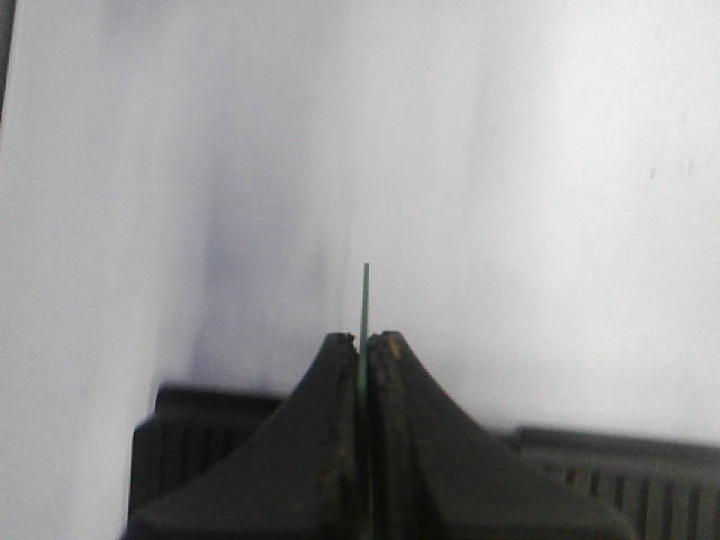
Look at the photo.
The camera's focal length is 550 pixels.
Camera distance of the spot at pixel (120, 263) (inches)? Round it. The depth is 12 in.
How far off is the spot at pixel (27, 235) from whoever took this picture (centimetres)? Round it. 30 cm from the camera.
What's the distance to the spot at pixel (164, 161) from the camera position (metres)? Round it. Approximately 0.30 m.
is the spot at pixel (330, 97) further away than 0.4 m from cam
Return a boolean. false
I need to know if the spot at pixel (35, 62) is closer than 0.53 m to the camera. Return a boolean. true
